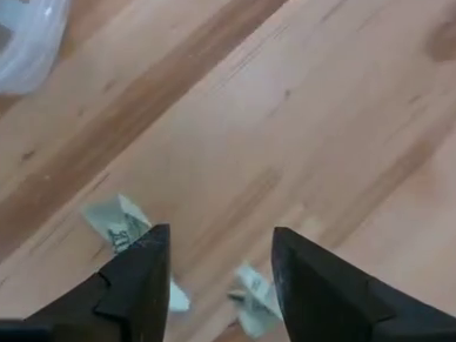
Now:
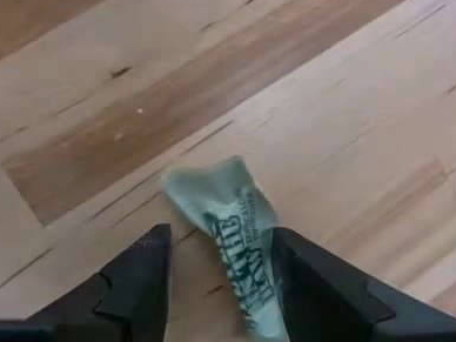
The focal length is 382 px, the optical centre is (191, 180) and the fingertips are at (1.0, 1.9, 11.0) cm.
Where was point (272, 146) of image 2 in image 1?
[142, 182]
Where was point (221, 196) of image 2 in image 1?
[115, 219]
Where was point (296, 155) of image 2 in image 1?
[161, 185]
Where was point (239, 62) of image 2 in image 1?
[108, 130]
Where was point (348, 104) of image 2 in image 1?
[191, 142]
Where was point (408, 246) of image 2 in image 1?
[259, 233]
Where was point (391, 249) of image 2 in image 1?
[248, 238]
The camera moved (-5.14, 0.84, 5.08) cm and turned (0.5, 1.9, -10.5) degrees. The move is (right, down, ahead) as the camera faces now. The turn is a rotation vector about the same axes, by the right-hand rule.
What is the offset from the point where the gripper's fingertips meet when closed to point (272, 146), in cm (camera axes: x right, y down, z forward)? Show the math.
Match in image 1: (142, 182)
Lens distortion: small
Without the rotation = (142, 182) rotated by (-0.5, -1.9, 10.5) degrees = (129, 175)
Shift in x = 129 − 272 = -143 px
Pixels from centre = 129 − 191 = -62 px
Depth = (focal length × move right − pixels from centre × move ahead) ÷ shift = (382 × (-5.14) − (-62) × 5.08) ÷ (-143) = (-1963.48 − (-314.96)) ÷ (-143) = -1648.52 ÷ (-143) = 11.5 cm
Right of the camera = (x − centre x) × depth ÷ focal length = (272 − 191) × 11.5 ÷ 382 = 2.4 cm
Down from the camera = (y − centre y) × depth ÷ focal length = (146 − 180) × 11.5 ÷ 382 = -1.0 cm
Offset = (right, down, depth) − fingertips = (2.4, -1.0, 11.5) − (1.0, 1.9, 11.0) = (1.4, -2.9, 0.5) cm
Would the fingertips close on that exact spot? no
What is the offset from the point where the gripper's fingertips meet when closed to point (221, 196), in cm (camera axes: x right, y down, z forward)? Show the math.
Match in image 1: (115, 219)
Lens distortion: small
Without the rotation = (115, 219) rotated by (-0.5, -1.9, 10.5) degrees = (96, 207)
Shift in x = 96 − 221 = -125 px
Pixels from centre = 96 − 191 = -95 px
Depth = (focal length × move right − pixels from centre × move ahead) ÷ shift = (382 × (-5.14) − (-95) × 5.08) ÷ (-125) = (-1963.48 − (-482.6)) ÷ (-125) = -1480.88 ÷ (-125) = 11.8 cm
Right of the camera = (x − centre x) × depth ÷ focal length = (221 − 191) × 11.8 ÷ 382 = 0.9 cm
Down from the camera = (y − centre y) × depth ÷ focal length = (196 − 180) × 11.8 ÷ 382 = 0.5 cm
Offset = (right, down, depth) − fingertips = (0.9, 0.5, 11.8) − (1.0, 1.9, 11.0) = (-0.1, -1.4, 0.8) cm
Would the fingertips close on that exact spot? maybe
